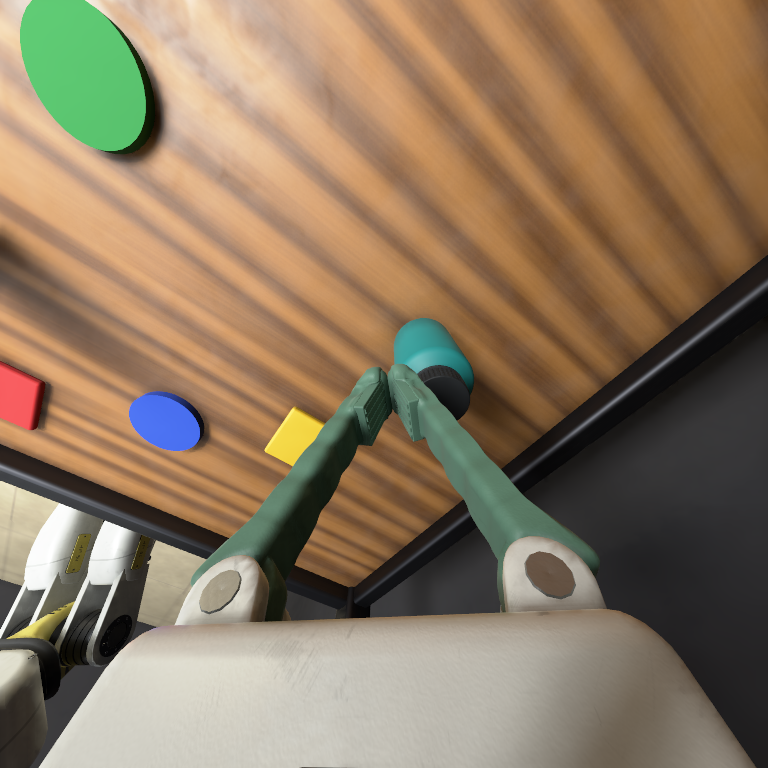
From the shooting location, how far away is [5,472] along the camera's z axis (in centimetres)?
38.7

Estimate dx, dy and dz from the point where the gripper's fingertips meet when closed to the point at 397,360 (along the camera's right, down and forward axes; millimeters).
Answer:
(8, -23, 71)

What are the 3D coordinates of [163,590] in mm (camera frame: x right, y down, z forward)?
(-1739, 1628, 2172)

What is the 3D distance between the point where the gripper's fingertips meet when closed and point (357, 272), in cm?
16.5

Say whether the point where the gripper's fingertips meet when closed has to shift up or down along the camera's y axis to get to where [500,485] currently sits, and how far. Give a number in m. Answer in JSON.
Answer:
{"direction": "down", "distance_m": 0.029}

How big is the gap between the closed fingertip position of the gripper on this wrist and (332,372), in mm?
177

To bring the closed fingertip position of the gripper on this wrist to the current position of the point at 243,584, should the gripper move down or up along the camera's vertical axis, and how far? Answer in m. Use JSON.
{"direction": "down", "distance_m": 0.047}

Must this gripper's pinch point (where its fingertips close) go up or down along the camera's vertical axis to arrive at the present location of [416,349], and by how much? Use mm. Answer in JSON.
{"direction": "up", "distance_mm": 30}

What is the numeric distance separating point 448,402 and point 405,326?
0.12m

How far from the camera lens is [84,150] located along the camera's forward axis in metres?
0.25

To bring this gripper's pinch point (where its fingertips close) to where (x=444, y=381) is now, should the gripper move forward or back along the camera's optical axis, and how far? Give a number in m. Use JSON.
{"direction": "forward", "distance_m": 0.020}

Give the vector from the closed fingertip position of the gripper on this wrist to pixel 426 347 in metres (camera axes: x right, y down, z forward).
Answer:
(0.030, -0.031, 0.042)

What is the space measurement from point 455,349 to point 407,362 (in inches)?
1.58

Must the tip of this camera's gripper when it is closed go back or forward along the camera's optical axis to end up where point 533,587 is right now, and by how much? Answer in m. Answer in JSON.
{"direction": "back", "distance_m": 0.119}

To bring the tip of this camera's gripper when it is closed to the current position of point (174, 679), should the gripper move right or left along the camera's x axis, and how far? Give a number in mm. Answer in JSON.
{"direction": "left", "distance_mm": 39}

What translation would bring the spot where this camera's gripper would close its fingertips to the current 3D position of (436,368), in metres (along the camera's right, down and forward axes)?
(0.035, -0.014, 0.029)

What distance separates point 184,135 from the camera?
24.0 cm

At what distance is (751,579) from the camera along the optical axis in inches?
12.83

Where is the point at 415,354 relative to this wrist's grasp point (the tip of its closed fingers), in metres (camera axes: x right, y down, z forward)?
(0.021, -0.026, 0.042)

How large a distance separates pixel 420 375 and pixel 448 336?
2.75 inches
